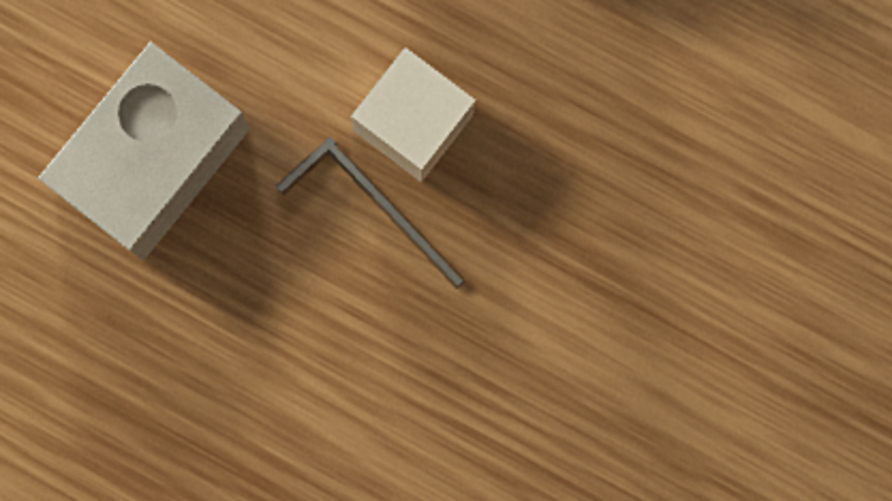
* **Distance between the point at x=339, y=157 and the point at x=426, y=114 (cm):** 4.3
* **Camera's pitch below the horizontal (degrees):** 84
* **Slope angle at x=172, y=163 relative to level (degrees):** 0
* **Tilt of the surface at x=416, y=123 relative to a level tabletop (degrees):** 0
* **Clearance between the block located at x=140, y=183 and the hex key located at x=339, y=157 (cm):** 2.0
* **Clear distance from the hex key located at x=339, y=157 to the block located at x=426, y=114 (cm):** 0.8
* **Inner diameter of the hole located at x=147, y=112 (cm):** 2.0
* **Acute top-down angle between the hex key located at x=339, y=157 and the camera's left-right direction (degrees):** 47
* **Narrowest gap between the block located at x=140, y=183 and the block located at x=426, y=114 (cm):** 3.8
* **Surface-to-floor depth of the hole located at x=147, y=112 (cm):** 0.4
